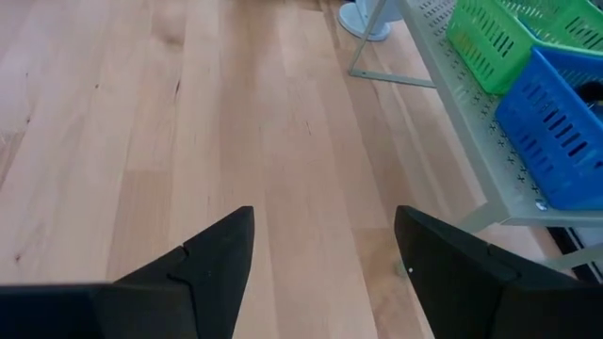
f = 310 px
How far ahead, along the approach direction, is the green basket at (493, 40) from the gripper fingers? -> 181 millimetres
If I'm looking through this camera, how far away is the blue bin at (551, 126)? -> 205 millimetres
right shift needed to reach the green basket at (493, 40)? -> yes
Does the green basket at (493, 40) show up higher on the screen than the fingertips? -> yes
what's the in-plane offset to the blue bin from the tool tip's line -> right 159 millimetres and up 9 millimetres
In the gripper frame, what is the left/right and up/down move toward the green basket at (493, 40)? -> right 151 millimetres and up 66 millimetres
